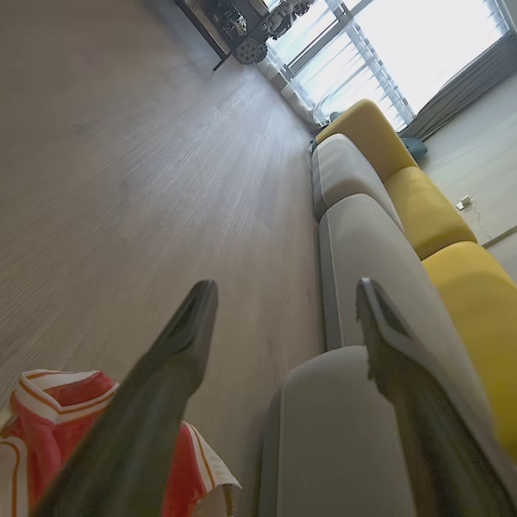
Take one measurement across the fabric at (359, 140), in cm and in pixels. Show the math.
Real span ≈ 63.0 cm
Edge pixels: (341, 115), (386, 178)
Span in pixels = sqrt((386 - 341)^2 + (178 - 115)^2) = 77 px
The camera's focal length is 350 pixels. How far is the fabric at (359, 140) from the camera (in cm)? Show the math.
Depth = focal length * real span / span in pixels = 350 * 63.0 / 77 = 286.4 cm
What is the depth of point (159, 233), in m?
0.862
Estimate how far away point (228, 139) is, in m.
1.600
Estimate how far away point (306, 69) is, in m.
3.477
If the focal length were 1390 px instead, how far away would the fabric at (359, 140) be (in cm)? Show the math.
Depth = focal length * real span / span in pixels = 1390 * 63.0 / 77 = 1137.3 cm
